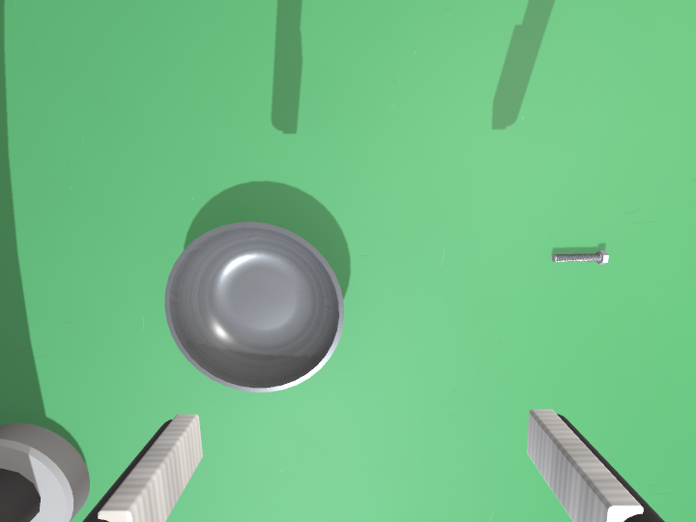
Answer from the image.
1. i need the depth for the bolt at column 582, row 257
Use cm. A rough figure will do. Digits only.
23
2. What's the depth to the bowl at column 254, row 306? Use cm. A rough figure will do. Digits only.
25
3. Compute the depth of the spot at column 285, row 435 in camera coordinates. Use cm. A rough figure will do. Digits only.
27
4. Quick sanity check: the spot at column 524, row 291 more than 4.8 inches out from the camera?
Yes.
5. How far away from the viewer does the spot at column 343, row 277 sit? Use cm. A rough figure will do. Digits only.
25
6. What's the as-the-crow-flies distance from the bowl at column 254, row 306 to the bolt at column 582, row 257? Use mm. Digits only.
209
